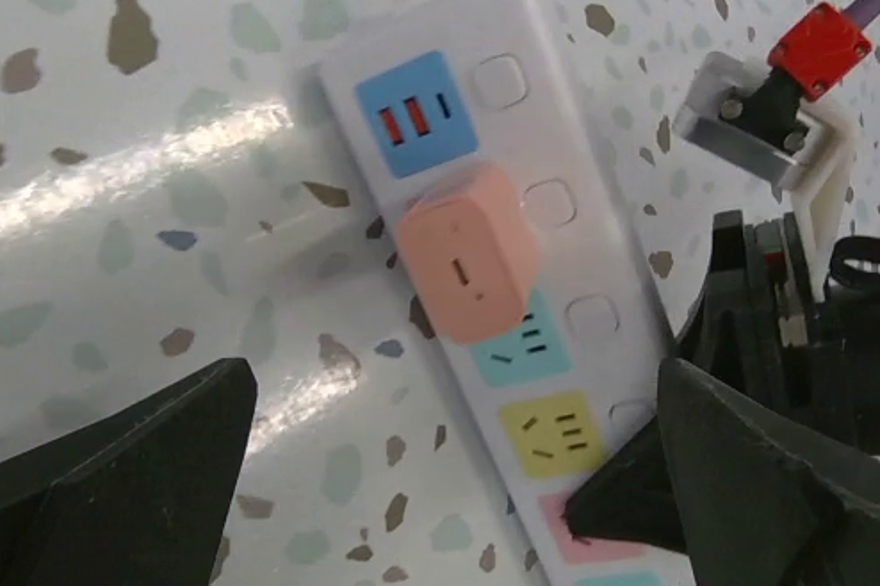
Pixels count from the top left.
In the photo, the pink socket cube at pixel (576, 549) is found to the right of the gripper.
To be in line with the pink plug at pixel (469, 250), the fingertips should slide 0.003 metres right.
Along where the gripper points, the separation between its tips and the pink socket cube at pixel (576, 549) is 0.016 metres.
In the gripper's forward direction, the gap from the tips to the pink plug at pixel (469, 250) measures 0.045 metres.
